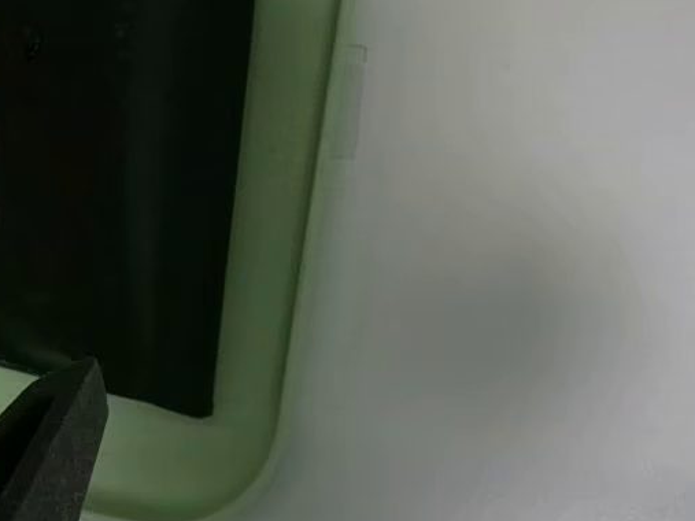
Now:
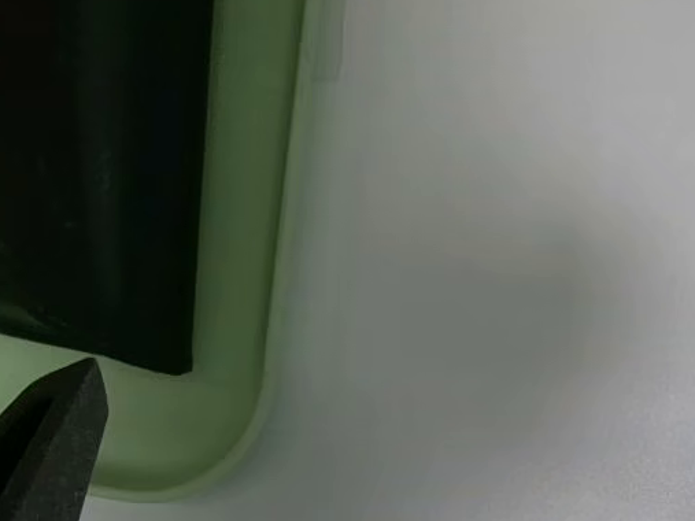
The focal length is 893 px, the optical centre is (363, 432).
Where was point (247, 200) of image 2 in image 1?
[267, 259]
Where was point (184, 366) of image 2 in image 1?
[206, 410]
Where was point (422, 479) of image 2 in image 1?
[423, 516]
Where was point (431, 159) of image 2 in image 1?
[435, 226]
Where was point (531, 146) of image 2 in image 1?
[525, 216]
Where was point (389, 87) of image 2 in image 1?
[399, 161]
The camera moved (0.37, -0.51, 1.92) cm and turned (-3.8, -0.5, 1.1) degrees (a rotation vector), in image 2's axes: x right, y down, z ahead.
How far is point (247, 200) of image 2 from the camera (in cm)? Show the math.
Match in image 1: (267, 259)
Lens distortion: small
Corrected for the turn = (267, 259) rotated by (3.8, 0.5, -1.1) degrees = (270, 199)
Shift in x = 270 - 247 = 23 px
Pixels from centre = 270 - 363 = -93 px
Depth = (focal length × move right - pixels from centre × move ahead) / shift = (893 × 0.37 - (-93) × 1.92) / 23 = (330.41 - (-178.56)) / 23 = 508.97 / 23 = 22.1 cm
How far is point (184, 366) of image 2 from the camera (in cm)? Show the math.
Match in image 1: (206, 410)
Lens distortion: small
Corrected for the turn = (206, 410) rotated by (3.8, 0.5, -1.1) degrees = (212, 354)
Shift in x = 212 - 184 = 28 px
Pixels from centre = 212 - 363 = -151 px
Depth = (focal length × move right - pixels from centre × move ahead) / shift = (893 × 0.37 - (-151) × 1.92) / 28 = (330.41 - (-289.92)) / 28 = 620.33 / 28 = 22.2 cm
